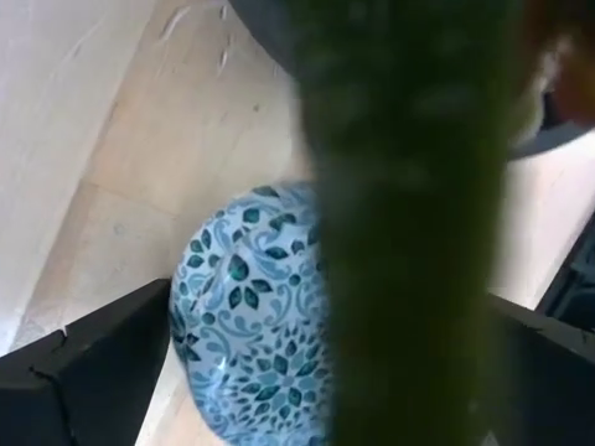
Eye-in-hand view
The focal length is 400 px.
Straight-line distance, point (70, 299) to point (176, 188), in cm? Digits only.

3.5

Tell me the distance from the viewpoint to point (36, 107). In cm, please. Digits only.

7.4

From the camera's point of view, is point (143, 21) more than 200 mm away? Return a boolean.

false

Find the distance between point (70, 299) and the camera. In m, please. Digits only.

0.088

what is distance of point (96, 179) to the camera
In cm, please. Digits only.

8.3

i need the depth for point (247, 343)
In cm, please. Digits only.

8.1

